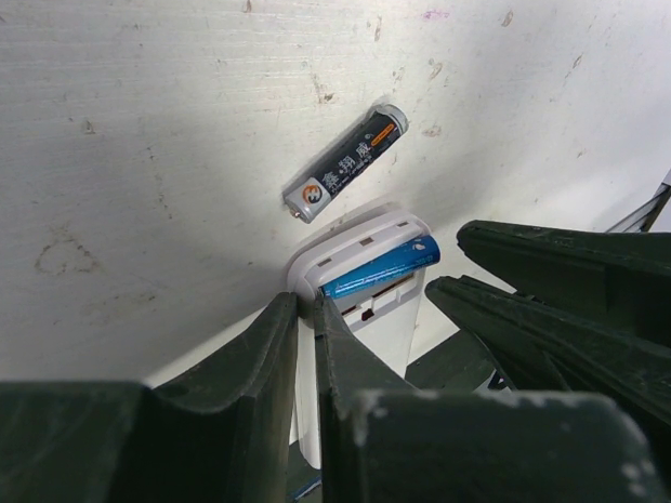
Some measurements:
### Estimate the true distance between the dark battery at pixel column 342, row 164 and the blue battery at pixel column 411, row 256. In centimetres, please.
The real-world distance between the dark battery at pixel column 342, row 164 and the blue battery at pixel column 411, row 256 is approximately 4.6 cm.

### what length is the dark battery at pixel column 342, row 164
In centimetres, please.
The physical length of the dark battery at pixel column 342, row 164 comes to roughly 4.3 cm.

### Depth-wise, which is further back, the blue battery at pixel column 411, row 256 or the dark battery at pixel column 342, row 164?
Between the blue battery at pixel column 411, row 256 and the dark battery at pixel column 342, row 164, the object deeper in the scene is the blue battery.

